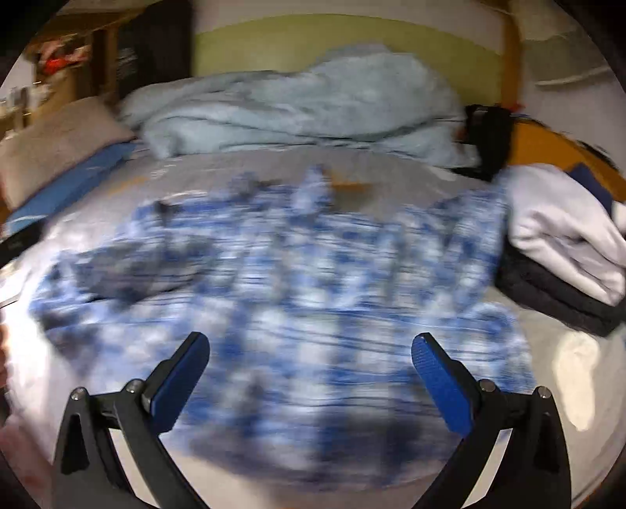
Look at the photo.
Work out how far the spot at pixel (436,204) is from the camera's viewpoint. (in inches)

About 14.8 inches from the camera.

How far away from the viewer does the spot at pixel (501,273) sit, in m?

It's roughly 0.211 metres from the lens.

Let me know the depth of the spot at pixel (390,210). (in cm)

About 37.6 centimetres.

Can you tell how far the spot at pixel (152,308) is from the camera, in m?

Roughly 0.235 metres from the viewpoint.

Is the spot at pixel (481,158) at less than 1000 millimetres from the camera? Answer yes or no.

yes

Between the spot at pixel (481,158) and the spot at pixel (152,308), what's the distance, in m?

Straight line: 0.856 metres.

